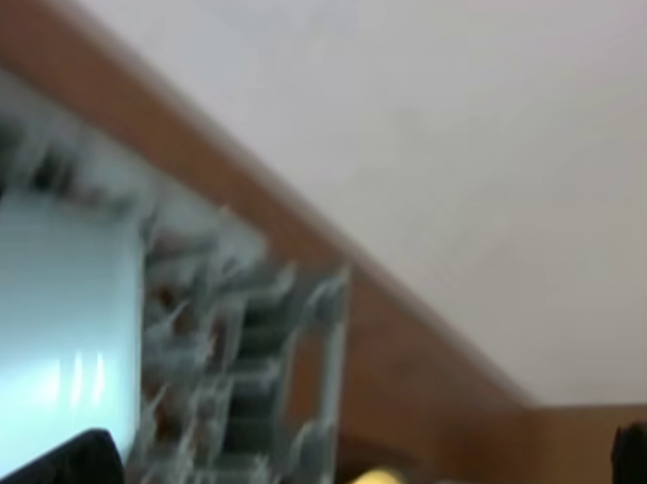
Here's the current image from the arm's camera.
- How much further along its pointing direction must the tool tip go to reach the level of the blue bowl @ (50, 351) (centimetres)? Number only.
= 8.5
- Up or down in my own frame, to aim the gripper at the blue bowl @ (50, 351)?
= down
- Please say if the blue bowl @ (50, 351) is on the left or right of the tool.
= left
